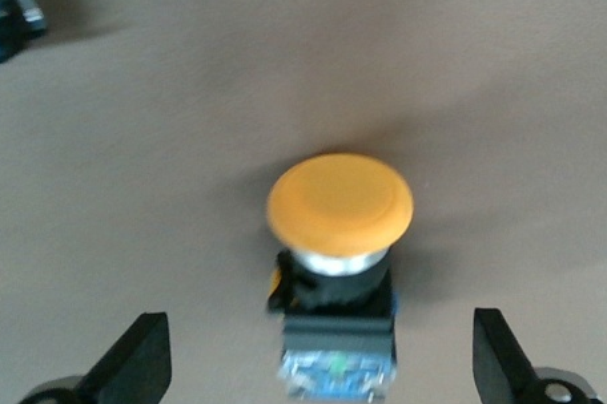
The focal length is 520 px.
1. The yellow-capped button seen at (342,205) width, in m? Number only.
0.039
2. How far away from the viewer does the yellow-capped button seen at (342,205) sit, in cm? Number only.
13.7
